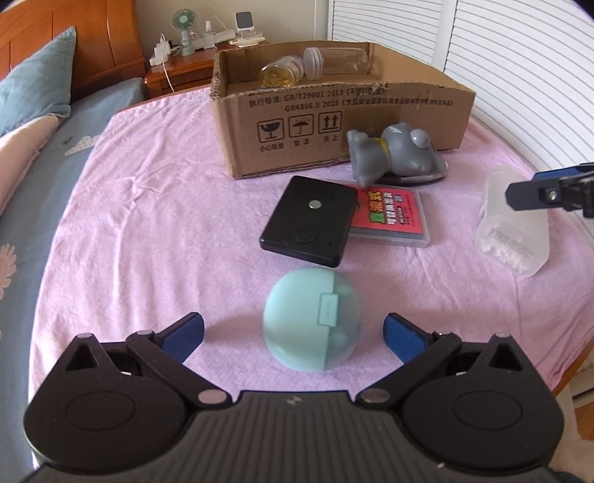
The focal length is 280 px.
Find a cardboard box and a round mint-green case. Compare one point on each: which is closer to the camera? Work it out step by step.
Cardboard box: pixel (334, 115), depth ≈ 19.9 cm
Round mint-green case: pixel (311, 320), depth ≈ 13.2 cm
Depths: 13.2 < 19.9
Closer to the camera: round mint-green case
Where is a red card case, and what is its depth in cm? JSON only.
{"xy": [390, 216], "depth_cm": 18.8}
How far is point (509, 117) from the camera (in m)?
0.39
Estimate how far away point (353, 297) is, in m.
0.14
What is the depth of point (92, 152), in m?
0.29
